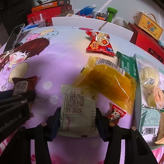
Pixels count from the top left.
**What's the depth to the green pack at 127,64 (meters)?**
0.139m

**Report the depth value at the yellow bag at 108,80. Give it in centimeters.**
10.2cm

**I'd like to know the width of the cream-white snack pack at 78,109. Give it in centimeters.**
5.0cm

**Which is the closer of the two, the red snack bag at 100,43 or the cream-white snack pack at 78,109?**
the cream-white snack pack

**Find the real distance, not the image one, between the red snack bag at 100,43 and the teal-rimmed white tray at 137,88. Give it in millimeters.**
132mm

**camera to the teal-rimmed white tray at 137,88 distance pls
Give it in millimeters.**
124mm

